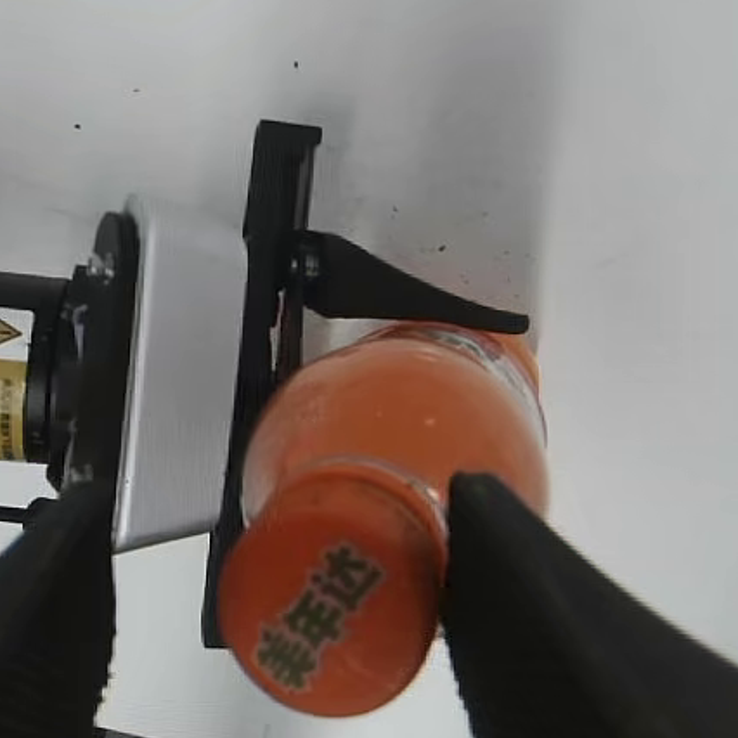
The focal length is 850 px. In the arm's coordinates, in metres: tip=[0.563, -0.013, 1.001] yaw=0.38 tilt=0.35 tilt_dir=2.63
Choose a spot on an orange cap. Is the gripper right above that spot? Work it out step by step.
Orange cap: at (333, 576)
Going straight down, the gripper lands at: (281, 541)
Gap right in the picture ≈ 0.009 m
Gap up in the picture ≈ -0.001 m
Picture right, in the arm's axes = (cos(yaw), sin(yaw)) = (cos(0.38), sin(0.38)) = (0.929, 0.371)
Picture up, in the arm's axes = (-sin(yaw), cos(yaw)) = (-0.371, 0.929)
Move = gap right × picture right + gap up × picture up = 0.009 × (0.929, 0.371) + (-0.001) × (-0.371, 0.929) = (0.009, 0.002) m
Target = tip + move = (0.563, -0.013) + (0.009, 0.002) = (0.572, -0.011) m
Length of the move = √(0.009² + 0.002²) = 0.009 m
Lined up (within 0.02 m)? 0.009 < 0.02, so yes
